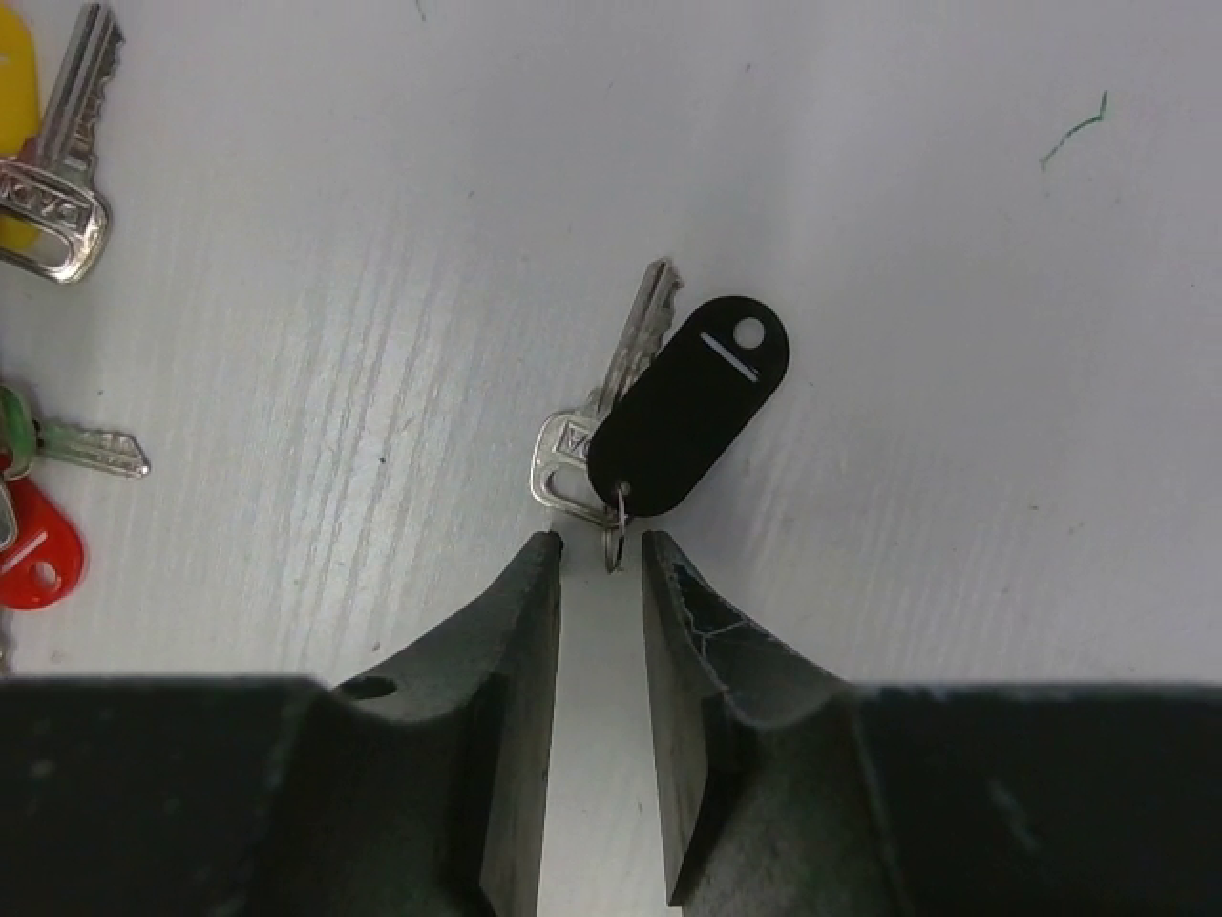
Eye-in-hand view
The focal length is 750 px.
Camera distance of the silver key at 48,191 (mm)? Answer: I'd estimate 141 mm.
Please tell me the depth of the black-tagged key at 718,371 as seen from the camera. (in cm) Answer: Estimated at 14.4 cm.
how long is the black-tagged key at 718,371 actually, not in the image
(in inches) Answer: around 1.9 in
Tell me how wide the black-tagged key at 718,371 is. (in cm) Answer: 2.1 cm wide.
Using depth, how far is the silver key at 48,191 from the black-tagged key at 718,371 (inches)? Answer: It's about 5.2 in.
